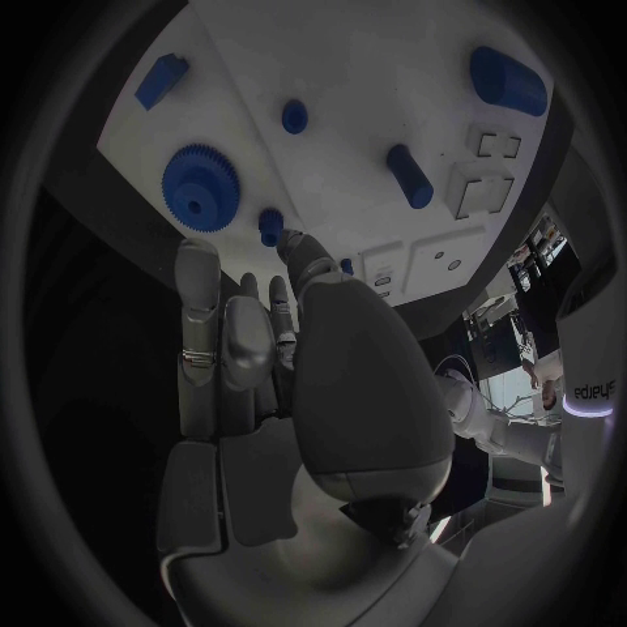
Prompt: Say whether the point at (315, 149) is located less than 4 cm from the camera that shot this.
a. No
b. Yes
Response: a. No

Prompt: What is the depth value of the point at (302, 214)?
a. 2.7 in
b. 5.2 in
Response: b. 5.2 in

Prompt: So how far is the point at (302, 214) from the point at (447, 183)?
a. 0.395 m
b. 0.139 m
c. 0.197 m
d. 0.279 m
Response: b. 0.139 m

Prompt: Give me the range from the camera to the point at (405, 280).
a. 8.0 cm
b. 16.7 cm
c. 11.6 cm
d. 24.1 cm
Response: d. 24.1 cm

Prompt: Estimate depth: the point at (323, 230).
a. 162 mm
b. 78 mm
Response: a. 162 mm

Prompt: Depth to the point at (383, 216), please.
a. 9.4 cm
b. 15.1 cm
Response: b. 15.1 cm

